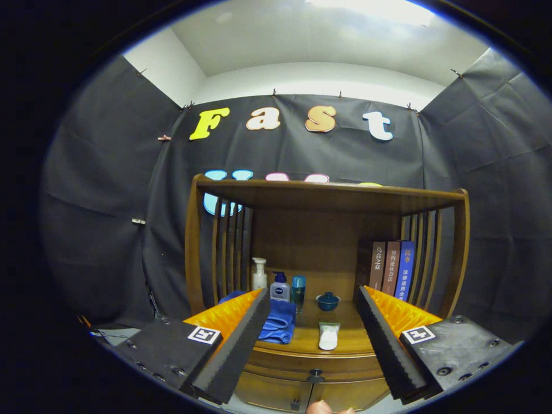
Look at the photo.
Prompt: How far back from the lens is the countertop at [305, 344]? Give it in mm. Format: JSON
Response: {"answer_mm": 304}

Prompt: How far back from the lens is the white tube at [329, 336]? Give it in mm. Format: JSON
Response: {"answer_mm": 313}

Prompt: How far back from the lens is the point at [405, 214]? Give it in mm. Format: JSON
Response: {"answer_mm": 514}

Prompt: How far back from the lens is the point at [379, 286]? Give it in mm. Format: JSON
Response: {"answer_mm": 393}

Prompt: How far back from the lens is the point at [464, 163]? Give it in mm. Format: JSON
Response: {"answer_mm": 581}

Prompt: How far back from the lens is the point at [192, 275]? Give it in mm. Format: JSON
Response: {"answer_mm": 336}

